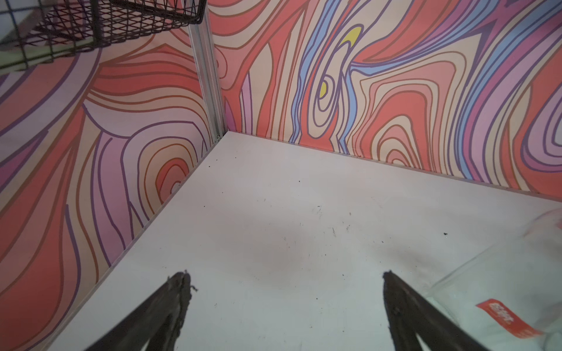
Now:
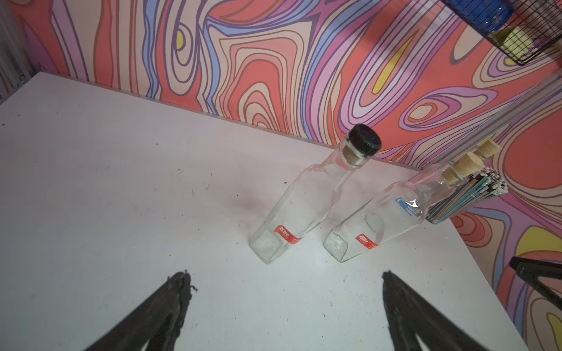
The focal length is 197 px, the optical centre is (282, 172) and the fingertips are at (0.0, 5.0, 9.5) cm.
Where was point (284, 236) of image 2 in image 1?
[500, 319]
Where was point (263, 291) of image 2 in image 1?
out of view
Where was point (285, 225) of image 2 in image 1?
[504, 302]
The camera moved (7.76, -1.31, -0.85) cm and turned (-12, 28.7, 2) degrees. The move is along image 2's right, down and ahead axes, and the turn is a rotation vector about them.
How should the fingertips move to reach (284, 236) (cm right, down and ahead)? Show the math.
In image 1: (500, 319)
Lens distortion: small
Corrected for the turn = (500, 319) rotated by (12, -28.7, -2) degrees = (343, 229)
Disparity in x = 343 − 284 = 59 px
Pixels from centre = 343 − 282 = 61 px
Depth = (focal length × move right − pixels from centre × move ahead) ÷ disparity = (197 × 7.76 − 61 × (-0.85)) ÷ 59 = (1528.72 − (-51.85)) ÷ 59 = 1580.57 ÷ 59 = 26.8 cm
Right of the camera ≈ 0.3 cm
Down from the camera ≈ 8.2 cm
Offset = (right, down, depth) − fingertips = (0.3, 8.2, 26.8) − (0.0, 5.0, 9.5) = (0.3, 3.2, 17.3) cm
Is that point where the fingertips would close? no
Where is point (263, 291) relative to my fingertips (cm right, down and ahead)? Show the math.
In image 1: out of view, so can't triangulate
Depth ≈ 31.5 cm
Right of the camera ≈ -3.0 cm
Down from the camera ≈ 17.9 cm
Offset = (right, down, depth) − fingertips = (-3.0, 17.9, 31.5) − (0.0, 5.0, 9.5) = (-3.0, 12.9, 22.0) cm
Is that point where the fingertips would close? no
